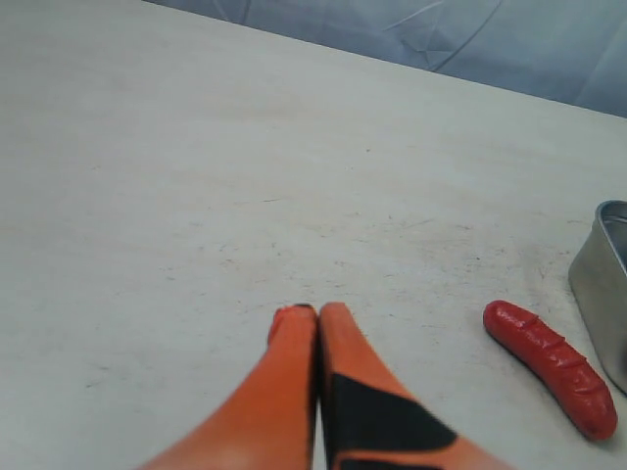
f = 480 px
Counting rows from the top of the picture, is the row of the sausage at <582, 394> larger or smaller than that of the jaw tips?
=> larger
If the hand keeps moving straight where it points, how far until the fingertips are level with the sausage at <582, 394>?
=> about 12.1cm
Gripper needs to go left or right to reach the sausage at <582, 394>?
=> right
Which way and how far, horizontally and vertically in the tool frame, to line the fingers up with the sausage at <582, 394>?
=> right 15.1cm, then down 12.1cm
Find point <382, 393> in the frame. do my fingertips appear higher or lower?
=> higher
